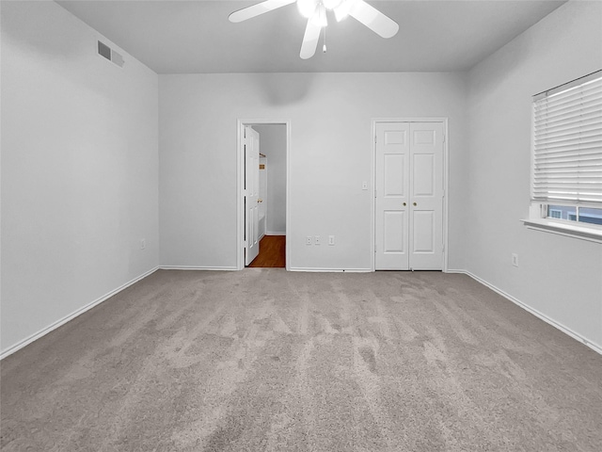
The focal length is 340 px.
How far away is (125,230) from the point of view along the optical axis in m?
3.86

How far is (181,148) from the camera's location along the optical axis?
462cm

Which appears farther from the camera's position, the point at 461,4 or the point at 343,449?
the point at 461,4

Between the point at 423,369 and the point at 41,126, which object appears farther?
the point at 41,126

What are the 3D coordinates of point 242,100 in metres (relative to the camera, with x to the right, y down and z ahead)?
(-0.78, -1.66, 4.55)

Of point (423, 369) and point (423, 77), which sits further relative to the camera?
point (423, 77)

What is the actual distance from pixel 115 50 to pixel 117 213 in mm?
1686

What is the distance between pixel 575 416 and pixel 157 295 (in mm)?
3424

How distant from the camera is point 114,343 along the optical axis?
2.46 m

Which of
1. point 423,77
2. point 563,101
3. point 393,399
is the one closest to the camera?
point 393,399

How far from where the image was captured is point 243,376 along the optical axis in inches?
79.5

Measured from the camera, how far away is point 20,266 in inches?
95.1

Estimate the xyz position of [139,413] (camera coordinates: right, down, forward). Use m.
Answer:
(-0.78, 0.91, 1.67)

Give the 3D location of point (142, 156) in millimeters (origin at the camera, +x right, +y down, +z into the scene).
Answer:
(-1944, -848, 4219)

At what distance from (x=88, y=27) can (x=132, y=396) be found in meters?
3.20

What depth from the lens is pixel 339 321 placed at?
114 inches

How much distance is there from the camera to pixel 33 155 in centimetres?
252

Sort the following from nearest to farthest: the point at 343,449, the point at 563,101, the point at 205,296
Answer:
the point at 343,449
the point at 563,101
the point at 205,296

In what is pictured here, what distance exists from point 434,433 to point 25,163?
9.97ft

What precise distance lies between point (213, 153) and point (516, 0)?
139 inches

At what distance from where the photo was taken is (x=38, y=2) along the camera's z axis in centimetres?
254

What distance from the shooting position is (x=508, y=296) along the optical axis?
349 centimetres

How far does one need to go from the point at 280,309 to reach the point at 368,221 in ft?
6.47
